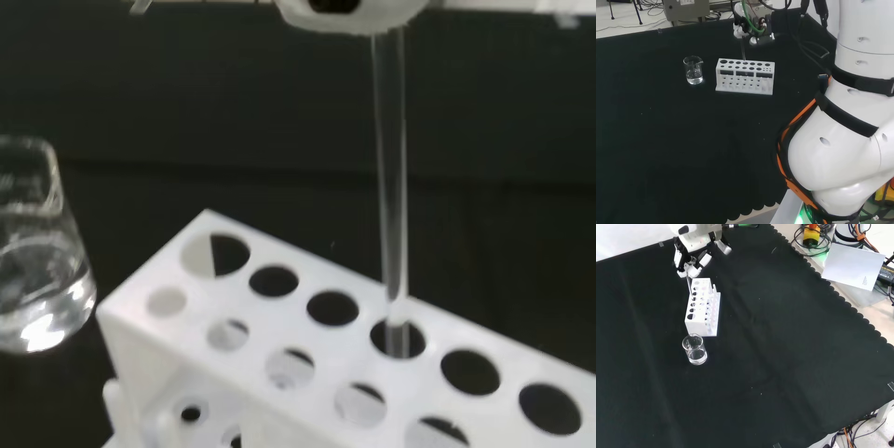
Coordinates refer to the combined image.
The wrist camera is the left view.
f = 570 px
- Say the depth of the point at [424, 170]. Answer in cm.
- 44.7 centimetres
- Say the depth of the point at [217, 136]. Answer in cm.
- 48.1 centimetres
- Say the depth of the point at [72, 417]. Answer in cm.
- 29.0 centimetres
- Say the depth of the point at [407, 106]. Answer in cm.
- 51.8 centimetres
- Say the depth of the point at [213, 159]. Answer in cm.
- 45.7 centimetres
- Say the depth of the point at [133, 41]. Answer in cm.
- 61.4 centimetres
